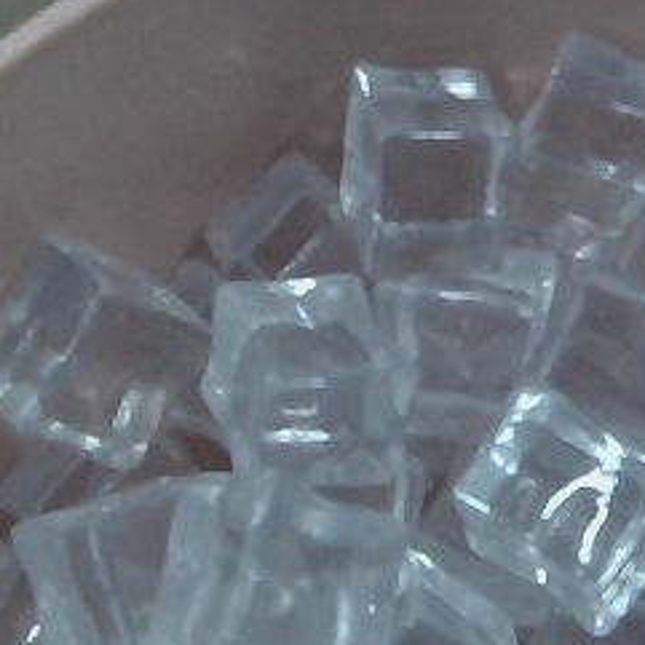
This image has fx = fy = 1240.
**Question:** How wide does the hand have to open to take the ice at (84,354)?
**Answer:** About 2.5 centimetres

